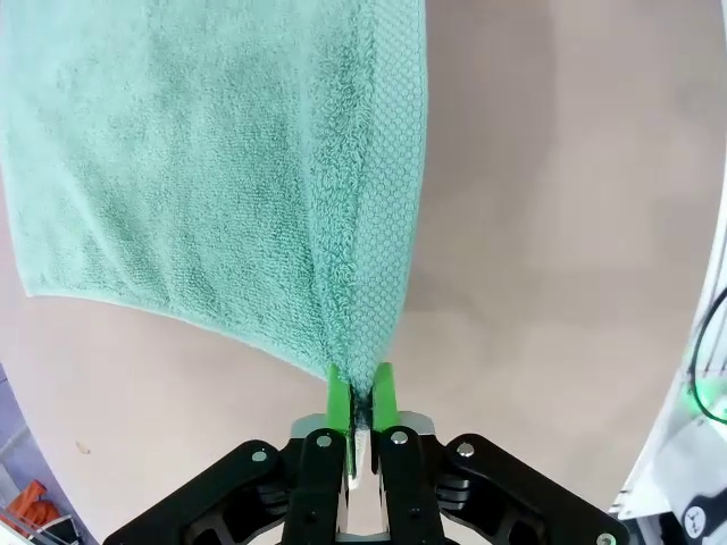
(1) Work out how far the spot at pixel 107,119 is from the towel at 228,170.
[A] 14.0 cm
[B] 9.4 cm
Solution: B
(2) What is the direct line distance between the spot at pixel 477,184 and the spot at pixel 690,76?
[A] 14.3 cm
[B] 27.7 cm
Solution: A
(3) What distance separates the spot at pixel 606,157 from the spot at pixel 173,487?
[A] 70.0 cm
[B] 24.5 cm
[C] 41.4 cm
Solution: C
